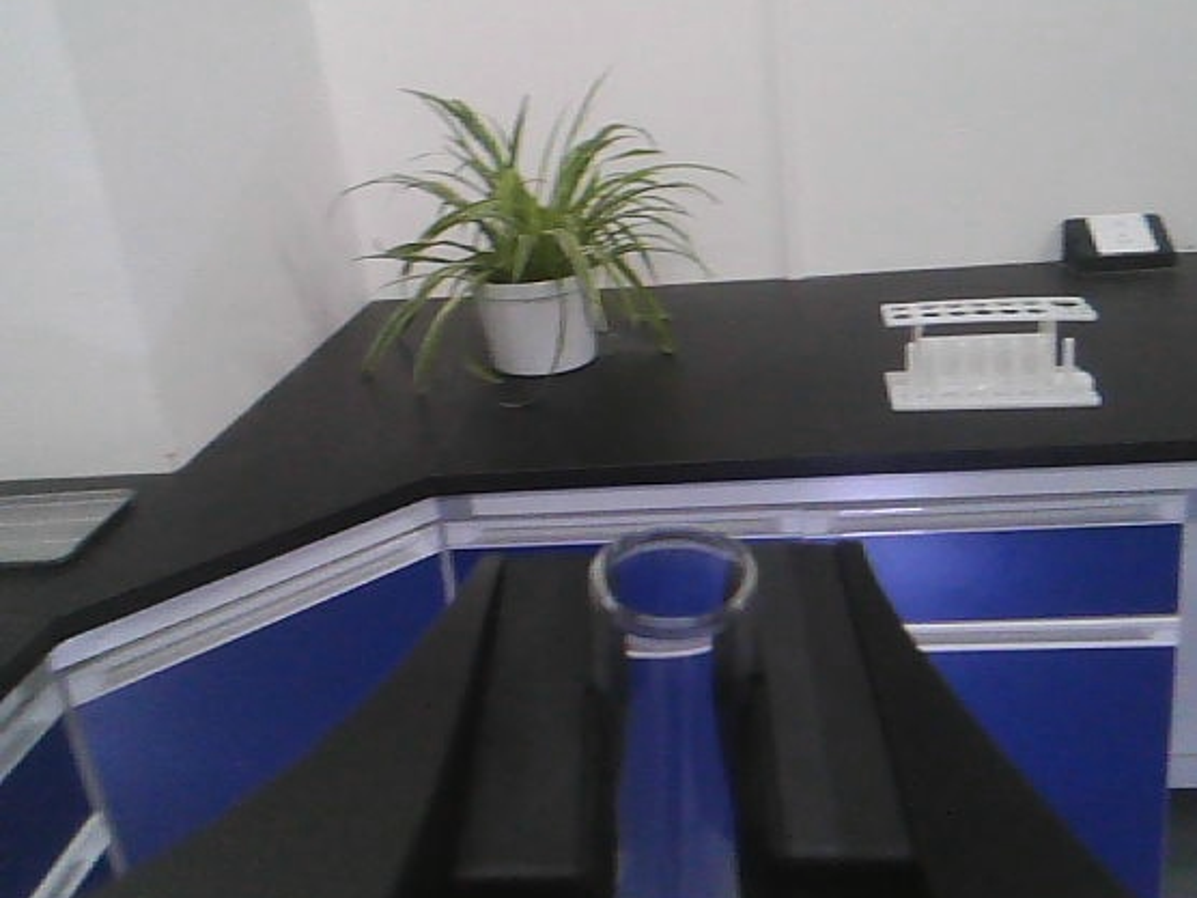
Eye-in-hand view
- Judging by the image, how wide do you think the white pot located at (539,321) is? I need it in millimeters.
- ~138 mm
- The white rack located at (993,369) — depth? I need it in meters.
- ~1.196 m
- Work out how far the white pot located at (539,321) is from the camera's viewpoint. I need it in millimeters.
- ~1342 mm
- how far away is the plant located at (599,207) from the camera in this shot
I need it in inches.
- ~54.1 in
